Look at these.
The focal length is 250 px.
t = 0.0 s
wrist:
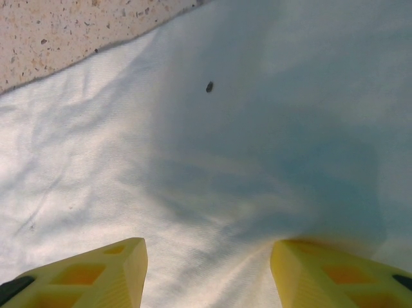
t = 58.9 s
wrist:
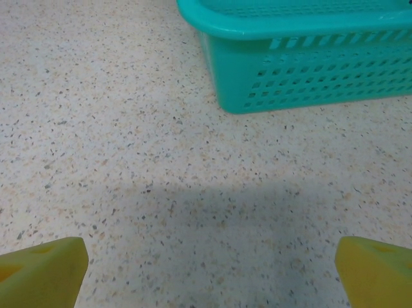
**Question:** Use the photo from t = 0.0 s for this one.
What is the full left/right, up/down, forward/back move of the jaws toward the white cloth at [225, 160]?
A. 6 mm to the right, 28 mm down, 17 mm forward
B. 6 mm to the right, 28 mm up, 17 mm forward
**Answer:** B.

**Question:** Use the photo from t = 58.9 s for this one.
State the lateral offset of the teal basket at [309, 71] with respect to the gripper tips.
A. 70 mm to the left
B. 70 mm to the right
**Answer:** B.

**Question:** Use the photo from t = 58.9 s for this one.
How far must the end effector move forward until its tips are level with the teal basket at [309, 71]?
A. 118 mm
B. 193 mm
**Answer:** A.

